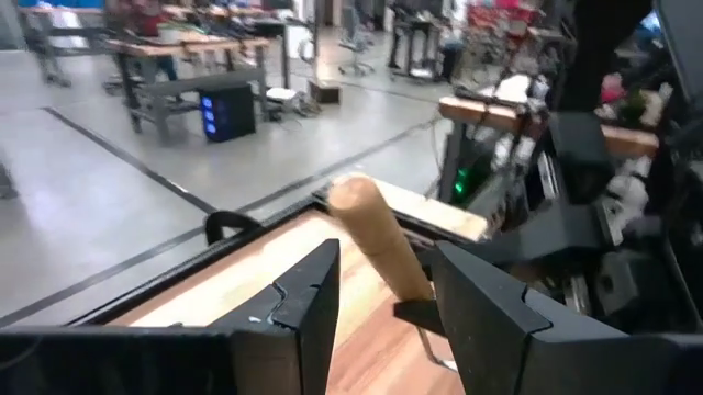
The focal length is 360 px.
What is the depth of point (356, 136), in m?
3.855
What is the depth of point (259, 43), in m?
3.910
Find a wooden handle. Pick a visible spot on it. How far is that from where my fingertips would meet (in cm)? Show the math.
Where the fingertips would meet: pixel (386, 262), depth ≈ 11.0 cm
Wooden handle: pixel (359, 209), depth ≈ 10.8 cm
Ahead = object depth - fingertip depth = 10.8 - 11.0 = -0.2 cm
Right of the fingertips ≈ -0.8 cm
Down from the fingertips ≈ -1.6 cm
Total distance = √(ahead² + right² + down²) = √((-0.2)² + (-0.8)² + (-1.6)²) = 1.8 cm
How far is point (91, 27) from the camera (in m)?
4.211
